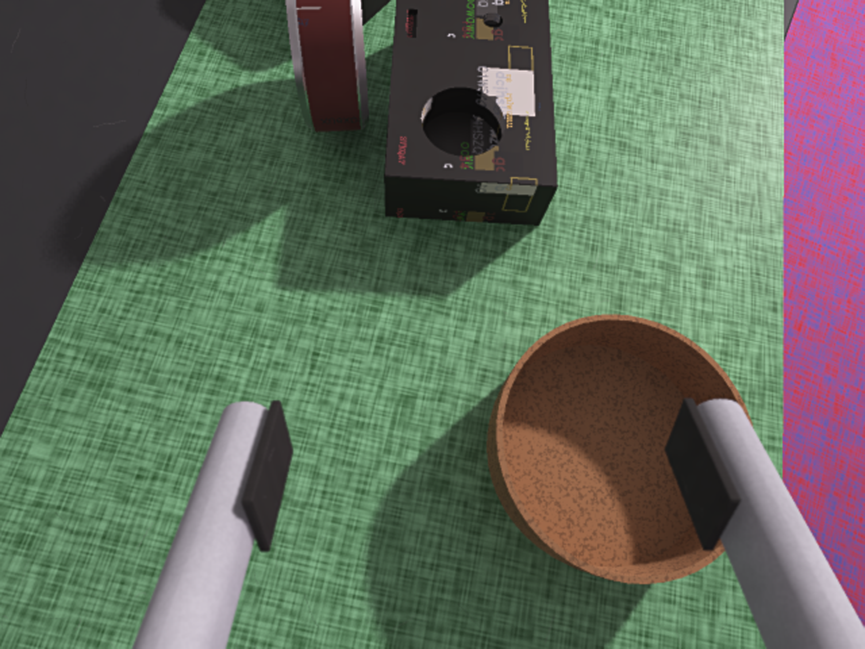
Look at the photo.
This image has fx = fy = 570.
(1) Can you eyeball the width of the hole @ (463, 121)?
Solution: 4.4 cm
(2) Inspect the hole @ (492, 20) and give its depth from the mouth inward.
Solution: 0.5 cm
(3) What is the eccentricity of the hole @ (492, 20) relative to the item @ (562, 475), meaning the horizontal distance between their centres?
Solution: 24.2 cm
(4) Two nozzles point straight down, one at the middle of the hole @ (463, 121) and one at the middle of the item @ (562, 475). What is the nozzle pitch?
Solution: 18.0 cm
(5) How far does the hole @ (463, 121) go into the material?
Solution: 2.0 cm
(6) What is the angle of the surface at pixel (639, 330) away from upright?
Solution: 1 degree
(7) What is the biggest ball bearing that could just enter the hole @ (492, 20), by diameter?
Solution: 1.1 cm
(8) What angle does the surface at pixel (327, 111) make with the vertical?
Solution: 0 degrees
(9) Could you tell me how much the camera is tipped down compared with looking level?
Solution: 70 degrees
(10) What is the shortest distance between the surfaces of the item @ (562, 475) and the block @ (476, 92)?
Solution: 7.1 cm
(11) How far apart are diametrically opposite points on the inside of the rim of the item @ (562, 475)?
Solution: 11.1 cm
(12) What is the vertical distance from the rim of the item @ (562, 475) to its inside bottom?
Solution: 3.6 cm
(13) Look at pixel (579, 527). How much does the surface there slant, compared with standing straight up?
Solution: 90 degrees
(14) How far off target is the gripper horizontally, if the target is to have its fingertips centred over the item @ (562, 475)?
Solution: 8.2 cm
